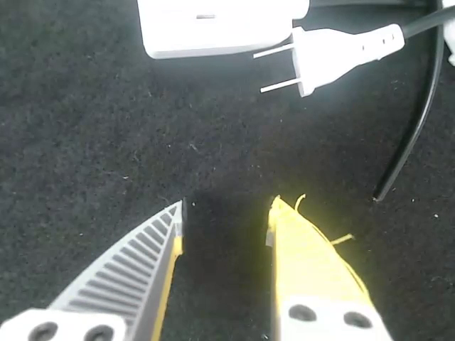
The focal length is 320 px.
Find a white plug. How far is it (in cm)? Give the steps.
Location: (325, 53)
Edge pixels: (315, 30), (339, 77)
Size in pixels = √((339 - 315)² + (77 - 30)²) = 53 px
True size ≈ 1.8 cm
Distance from the camera = focal length × true size / size in pixels = 320 × 1.8 / 53 = 10.9 cm
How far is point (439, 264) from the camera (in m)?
0.155
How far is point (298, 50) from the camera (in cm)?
11.2
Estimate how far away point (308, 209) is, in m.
0.138
